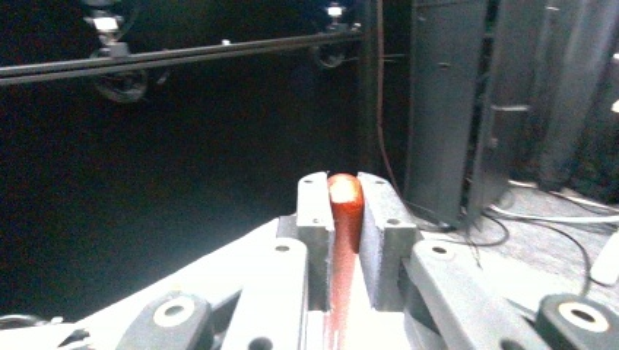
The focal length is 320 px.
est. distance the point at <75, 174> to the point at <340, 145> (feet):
4
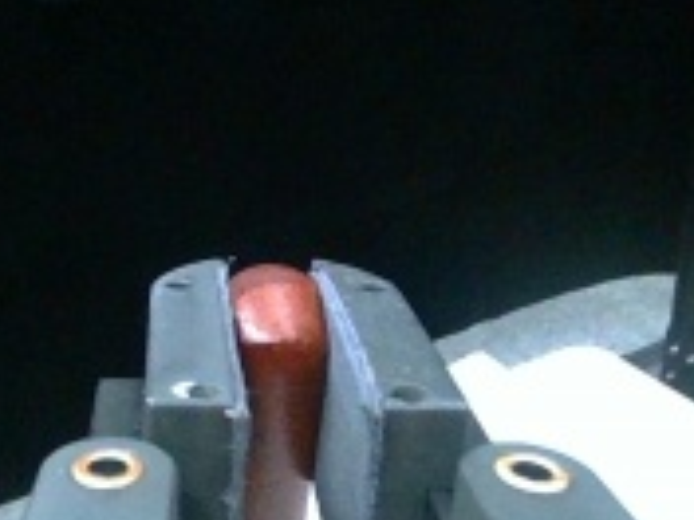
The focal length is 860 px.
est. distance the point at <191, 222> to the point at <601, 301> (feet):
3
